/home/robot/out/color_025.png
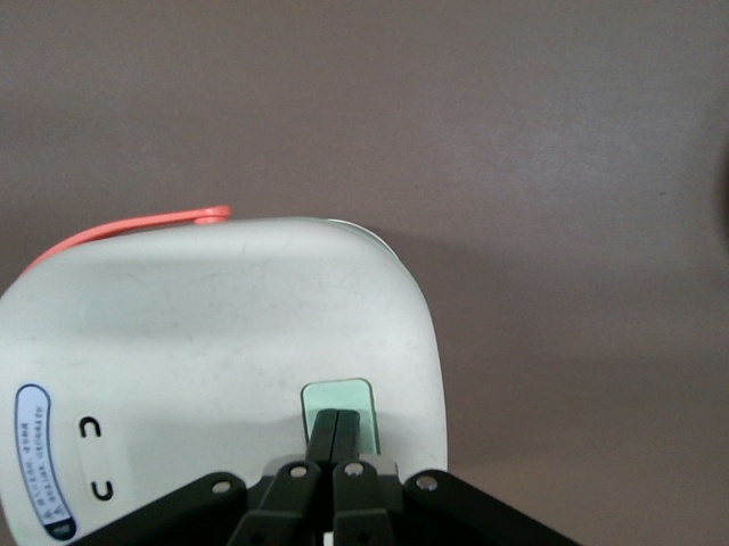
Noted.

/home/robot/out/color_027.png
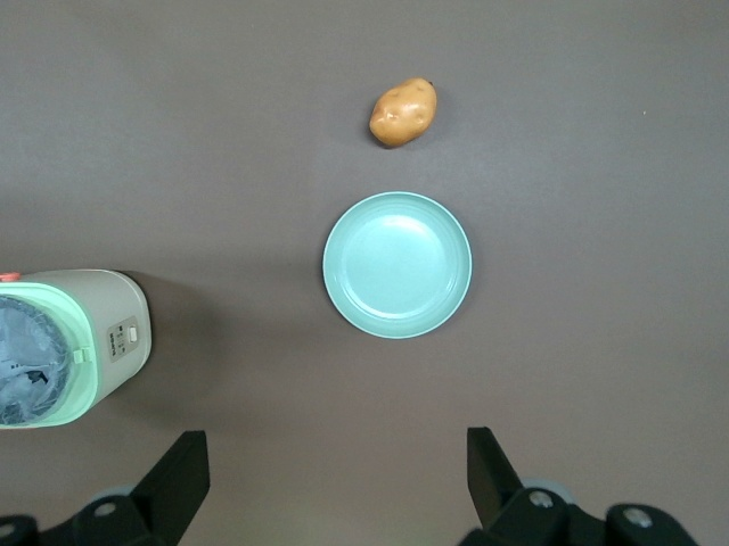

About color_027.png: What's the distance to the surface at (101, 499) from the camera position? Its depth is about 9.6 cm.
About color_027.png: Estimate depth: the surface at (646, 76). The camera is 57.1 cm from the surface at (646, 76).
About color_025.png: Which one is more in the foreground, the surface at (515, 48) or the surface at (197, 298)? The surface at (197, 298) is closer to the camera.
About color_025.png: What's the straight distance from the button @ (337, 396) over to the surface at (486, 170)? Around 22.5 cm, point to point.
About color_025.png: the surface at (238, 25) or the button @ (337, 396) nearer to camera the button @ (337, 396)
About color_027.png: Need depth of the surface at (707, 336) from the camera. It's roughly 61.9 cm from the lens.
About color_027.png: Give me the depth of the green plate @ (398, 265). Somewhere near 59.8 cm.
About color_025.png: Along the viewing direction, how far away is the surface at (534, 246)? I'd estimate 32.6 cm.
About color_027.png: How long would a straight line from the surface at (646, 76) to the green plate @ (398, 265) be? Straight line: 41.0 cm.
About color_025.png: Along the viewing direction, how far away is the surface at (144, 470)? It's 16.0 cm away.
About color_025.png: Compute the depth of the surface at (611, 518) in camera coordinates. Somewhere near 35.1 cm.
